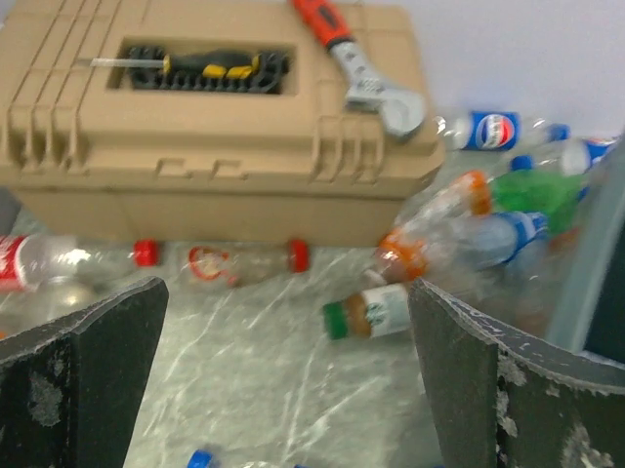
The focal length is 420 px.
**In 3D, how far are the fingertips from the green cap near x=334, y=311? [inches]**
About 12.8 inches straight-line.

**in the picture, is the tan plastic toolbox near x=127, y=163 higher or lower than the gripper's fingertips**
The tan plastic toolbox near x=127, y=163 is higher in the picture.

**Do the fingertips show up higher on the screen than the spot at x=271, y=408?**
Yes.

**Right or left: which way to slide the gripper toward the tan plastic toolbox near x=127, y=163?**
For the tan plastic toolbox near x=127, y=163, it's left.

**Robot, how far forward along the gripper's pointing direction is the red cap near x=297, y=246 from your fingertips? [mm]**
Approximately 233 millimetres.

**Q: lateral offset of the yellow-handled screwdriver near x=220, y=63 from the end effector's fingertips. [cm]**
About 7.6 centimetres left, I think.

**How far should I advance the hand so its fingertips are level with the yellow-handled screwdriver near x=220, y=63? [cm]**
It's 29.9 centimetres.

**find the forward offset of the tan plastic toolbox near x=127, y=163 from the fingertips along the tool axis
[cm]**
Around 19.9 centimetres forward.

